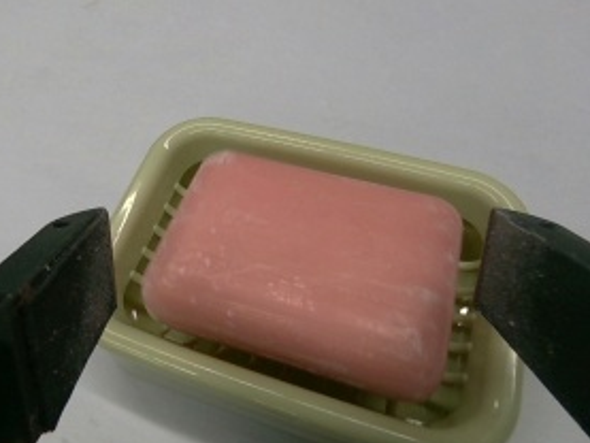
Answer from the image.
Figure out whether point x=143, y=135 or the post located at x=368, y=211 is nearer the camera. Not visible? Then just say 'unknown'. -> unknown
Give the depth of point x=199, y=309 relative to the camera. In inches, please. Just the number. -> 5
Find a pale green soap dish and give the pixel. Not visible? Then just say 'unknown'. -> x=318, y=409
